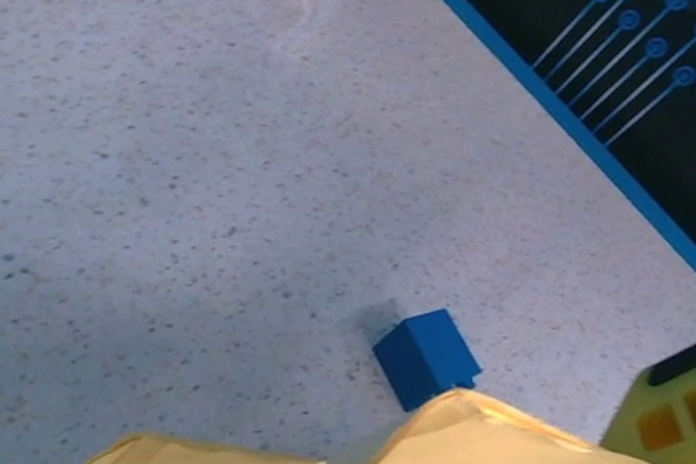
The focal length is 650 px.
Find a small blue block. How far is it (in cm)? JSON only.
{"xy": [426, 358], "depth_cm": 31.3}
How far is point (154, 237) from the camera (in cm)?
31.2
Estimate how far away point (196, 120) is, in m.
0.37
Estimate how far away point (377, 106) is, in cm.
47.3
